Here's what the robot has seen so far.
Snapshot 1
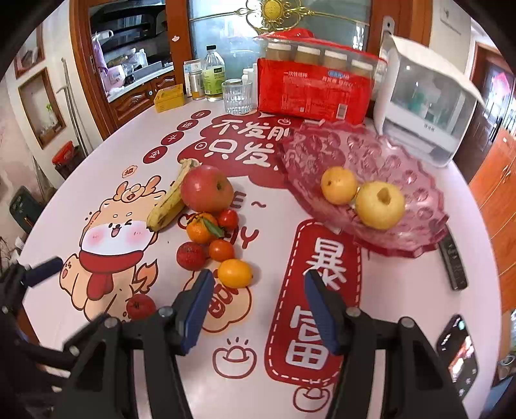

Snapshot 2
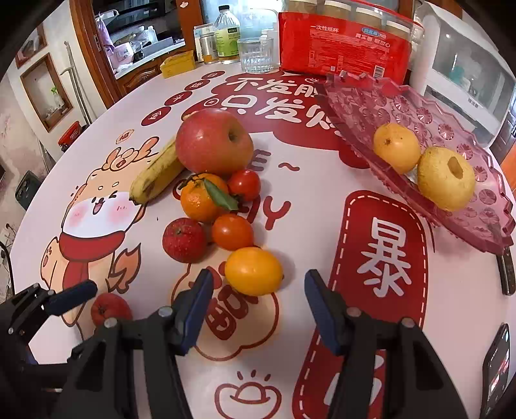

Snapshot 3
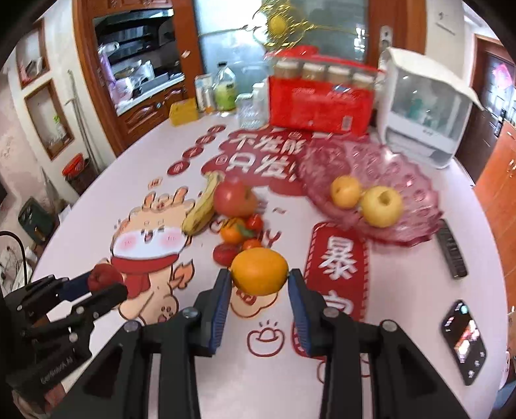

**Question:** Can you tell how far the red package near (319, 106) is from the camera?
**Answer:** Close to 46.6 cm.

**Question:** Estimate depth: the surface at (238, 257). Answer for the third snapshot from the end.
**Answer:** Close to 23.7 cm.

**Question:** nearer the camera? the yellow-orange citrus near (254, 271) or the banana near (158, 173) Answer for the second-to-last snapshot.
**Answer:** The yellow-orange citrus is closest.

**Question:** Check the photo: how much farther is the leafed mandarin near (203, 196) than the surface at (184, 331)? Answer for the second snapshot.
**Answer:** The leafed mandarin near (203, 196) is farther by 7.3 cm.

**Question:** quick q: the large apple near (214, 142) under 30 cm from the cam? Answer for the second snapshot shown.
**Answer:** Yes.

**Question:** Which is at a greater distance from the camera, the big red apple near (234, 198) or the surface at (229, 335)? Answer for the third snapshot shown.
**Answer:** The more distant is the big red apple near (234, 198).

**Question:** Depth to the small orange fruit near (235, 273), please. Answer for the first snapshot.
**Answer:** I'd say 19.7 cm.

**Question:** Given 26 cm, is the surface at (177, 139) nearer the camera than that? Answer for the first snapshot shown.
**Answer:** No.

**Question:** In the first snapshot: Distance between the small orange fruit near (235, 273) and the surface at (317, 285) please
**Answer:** Looks like 11.6 cm.

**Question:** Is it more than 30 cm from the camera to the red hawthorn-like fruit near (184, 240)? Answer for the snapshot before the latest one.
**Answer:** No.

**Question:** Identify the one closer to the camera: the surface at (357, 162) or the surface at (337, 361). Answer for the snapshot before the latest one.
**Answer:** The surface at (337, 361), it seems.

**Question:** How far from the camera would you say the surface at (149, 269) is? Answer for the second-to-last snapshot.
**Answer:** Roughly 14.6 cm.

